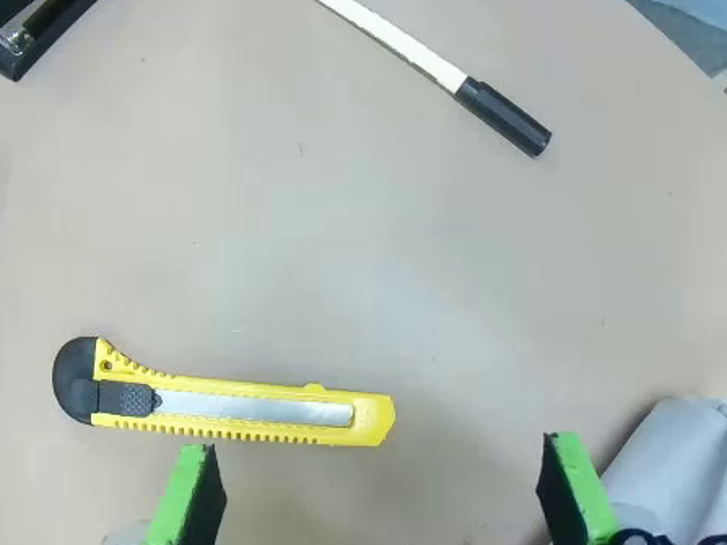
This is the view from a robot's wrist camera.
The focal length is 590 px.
the point at 205,64 distance from lens:
26.1 centimetres
deeper object, the point at 197,65 vs the point at 685,464:
The point at 197,65
depth to the point at 28,469:
21.8 centimetres
